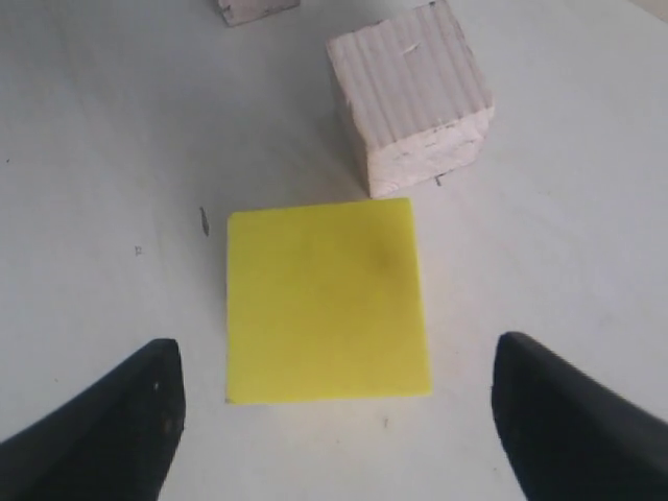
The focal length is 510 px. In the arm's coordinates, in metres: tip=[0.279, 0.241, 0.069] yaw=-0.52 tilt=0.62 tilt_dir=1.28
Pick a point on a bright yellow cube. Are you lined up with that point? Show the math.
Bright yellow cube: pixel (326, 318)
Spot straight below the gripper: (351, 371)
Gap right in the picture ≈ -0.008 m
Gap up in the picture ≈ 0.015 m
Picture right, in the arm's axes = (cos(yaw), sin(yaw)) = (cos(-0.52), sin(-0.52)) = (0.868, -0.497)
Picture up, in the arm's axes = (-sin(yaw), cos(yaw)) = (0.497, 0.868)
Move = gap right × picture right + gap up × picture up = -0.008 × (0.868, -0.497) + 0.015 × (0.497, 0.868) = (0.001, 0.017) m
Target = tip + move = (0.279, 0.241) + (0.001, 0.017) = (0.280, 0.258) m
Distance to move = √(0.001² + 0.017²) = 0.017 m
Lined up (within 0.02 m)? 0.017 < 0.02, so yes
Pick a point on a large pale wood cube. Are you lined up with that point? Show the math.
Large pale wood cube: pixel (411, 93)
Spot straight below the gripper: (351, 371)
Gap right in the picture ≈ 0.019 m
Gap up in the picture ≈ 0.098 m
Picture right, in the arm's axes = (cos(yaw), sin(yaw)) = (cos(-0.52), sin(-0.52)) = (0.868, -0.497)
Picture up, in the arm's axes = (-sin(yaw), cos(yaw)) = (0.497, 0.868)
Move = gap right × picture right + gap up × picture up = 0.019 × (0.868, -0.497) + 0.098 × (0.497, 0.868) = (0.065, 0.076) m
Target = tip + move = (0.279, 0.241) + (0.065, 0.076) = (0.344, 0.317) m
Distance to move = √(0.065² + 0.076²) = 0.100 m
Lined up (within 0.02 m)? 0.100 ≥ 0.02, so no
